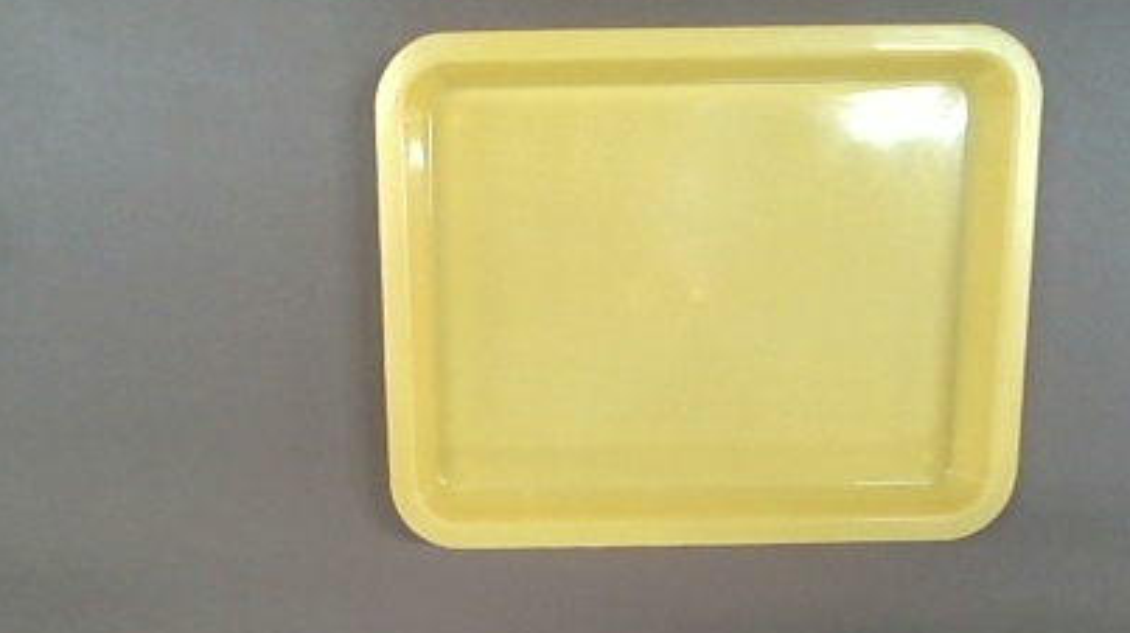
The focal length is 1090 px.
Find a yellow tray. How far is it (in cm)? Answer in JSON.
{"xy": [705, 287], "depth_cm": 58.3}
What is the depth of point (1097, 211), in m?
0.572
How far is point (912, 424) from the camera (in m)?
0.598
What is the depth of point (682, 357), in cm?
59.0
